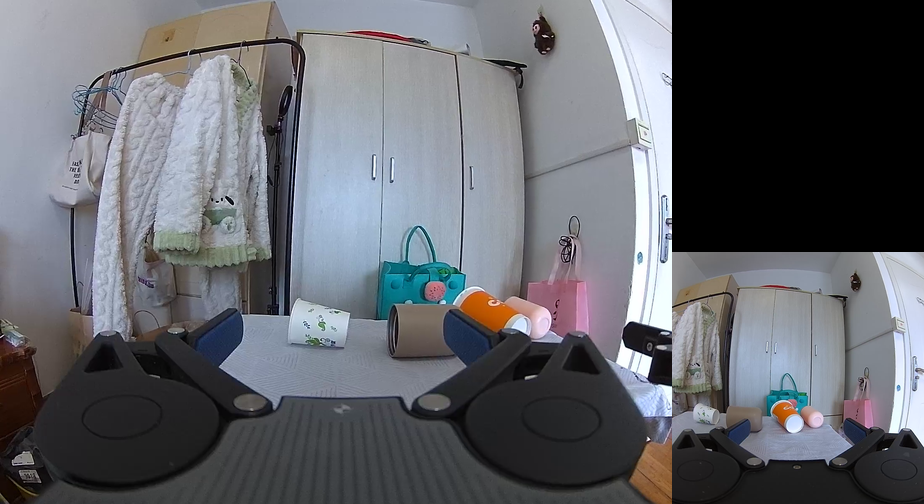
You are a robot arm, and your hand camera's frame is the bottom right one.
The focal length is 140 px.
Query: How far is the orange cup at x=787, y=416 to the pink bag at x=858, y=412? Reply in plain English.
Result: The pink bag at x=858, y=412 lies at a distance from the orange cup at x=787, y=416 of about 73.2 centimetres.
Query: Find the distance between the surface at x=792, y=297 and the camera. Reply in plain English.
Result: The surface at x=792, y=297 appears at a camera distance of 123.0 centimetres.
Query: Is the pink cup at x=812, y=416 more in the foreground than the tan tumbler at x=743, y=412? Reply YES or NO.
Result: NO
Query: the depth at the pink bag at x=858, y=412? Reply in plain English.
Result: The camera sees the pink bag at x=858, y=412 at a depth of 96.9 centimetres.
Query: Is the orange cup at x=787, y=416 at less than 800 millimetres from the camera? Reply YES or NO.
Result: YES
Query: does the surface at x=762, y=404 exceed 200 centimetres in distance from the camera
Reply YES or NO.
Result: NO
